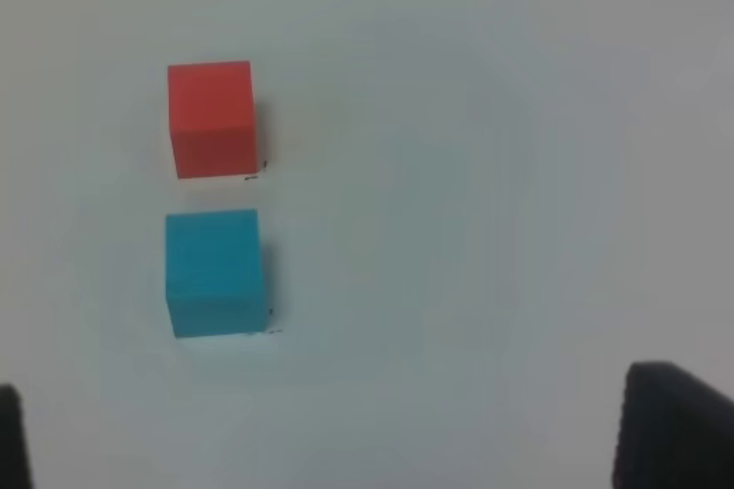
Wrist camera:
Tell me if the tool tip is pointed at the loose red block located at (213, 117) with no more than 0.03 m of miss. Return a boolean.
False
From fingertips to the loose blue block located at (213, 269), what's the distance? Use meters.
0.241 m.
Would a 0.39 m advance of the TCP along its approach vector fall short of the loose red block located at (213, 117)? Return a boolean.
False
